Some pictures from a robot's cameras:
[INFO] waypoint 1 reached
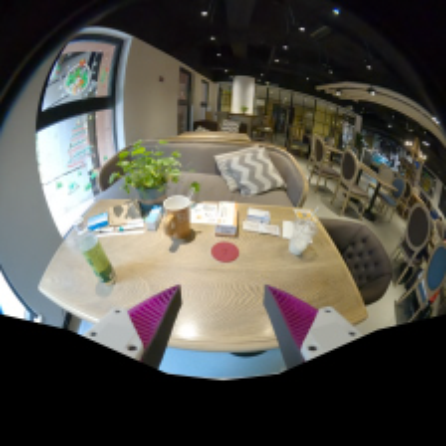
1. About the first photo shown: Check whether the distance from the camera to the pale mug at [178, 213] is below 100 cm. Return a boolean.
true
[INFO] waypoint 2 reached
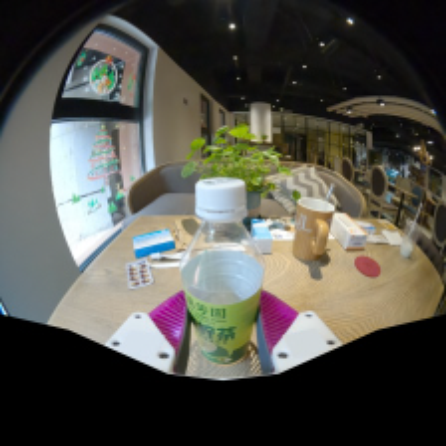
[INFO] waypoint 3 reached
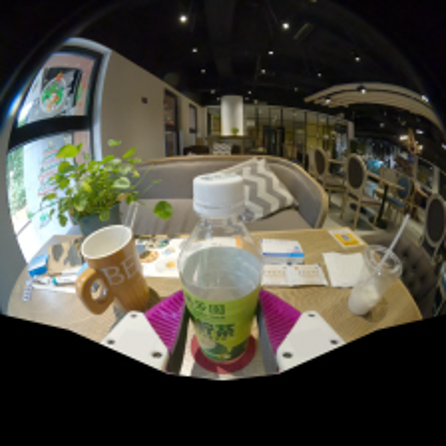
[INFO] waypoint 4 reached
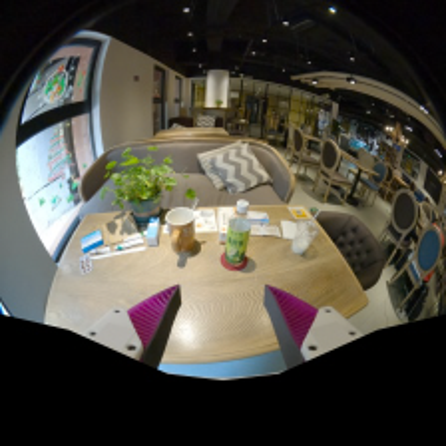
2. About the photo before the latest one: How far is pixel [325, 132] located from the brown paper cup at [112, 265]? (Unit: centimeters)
My estimate is 700.9 cm.
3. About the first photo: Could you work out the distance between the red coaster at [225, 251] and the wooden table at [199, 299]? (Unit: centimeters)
Roughly 19.3 cm.
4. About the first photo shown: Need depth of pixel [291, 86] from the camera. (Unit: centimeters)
Around 404.4 cm.
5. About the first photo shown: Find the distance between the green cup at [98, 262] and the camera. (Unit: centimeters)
Looks like 35.5 cm.
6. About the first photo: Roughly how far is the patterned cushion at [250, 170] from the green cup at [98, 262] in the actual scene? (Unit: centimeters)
Close to 126.8 cm.
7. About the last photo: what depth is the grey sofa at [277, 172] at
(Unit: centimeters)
I'd say 138.3 cm.
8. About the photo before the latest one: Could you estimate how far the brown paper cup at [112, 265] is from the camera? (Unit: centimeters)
About 18.4 cm from the camera.
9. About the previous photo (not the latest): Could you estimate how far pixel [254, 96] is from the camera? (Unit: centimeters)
Estimated at 445.9 cm.
